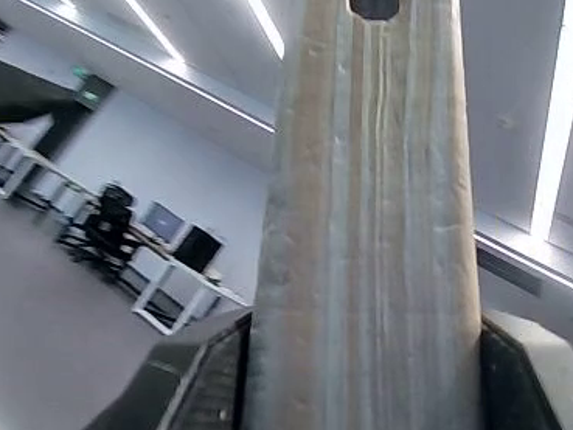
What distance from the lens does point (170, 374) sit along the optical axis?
0.220ft

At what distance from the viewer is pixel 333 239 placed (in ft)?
0.29

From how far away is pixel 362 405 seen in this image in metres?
0.07

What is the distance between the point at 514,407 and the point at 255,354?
0.04 metres

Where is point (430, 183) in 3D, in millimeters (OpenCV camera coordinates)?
(28, -6, 92)

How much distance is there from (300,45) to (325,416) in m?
0.08

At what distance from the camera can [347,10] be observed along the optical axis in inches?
4.38

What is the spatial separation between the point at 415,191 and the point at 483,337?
0.03 metres

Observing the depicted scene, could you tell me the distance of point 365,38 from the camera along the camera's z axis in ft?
0.35

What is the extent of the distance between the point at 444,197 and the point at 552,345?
3.5 cm

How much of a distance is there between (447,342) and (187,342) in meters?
0.04

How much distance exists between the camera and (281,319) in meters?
0.08

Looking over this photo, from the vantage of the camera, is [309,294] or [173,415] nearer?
[173,415]

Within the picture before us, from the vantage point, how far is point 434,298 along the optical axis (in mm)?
81

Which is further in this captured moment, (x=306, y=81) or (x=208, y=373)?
(x=306, y=81)

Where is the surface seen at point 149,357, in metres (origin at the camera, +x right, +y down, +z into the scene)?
(-0.020, 0.021, 0.072)

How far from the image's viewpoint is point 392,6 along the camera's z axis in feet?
0.38

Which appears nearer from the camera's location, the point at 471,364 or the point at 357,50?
the point at 471,364

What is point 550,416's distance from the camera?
0.173ft

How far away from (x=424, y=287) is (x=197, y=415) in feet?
0.14

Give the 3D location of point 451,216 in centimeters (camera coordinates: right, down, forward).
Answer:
(3.2, 0.0, 8.8)
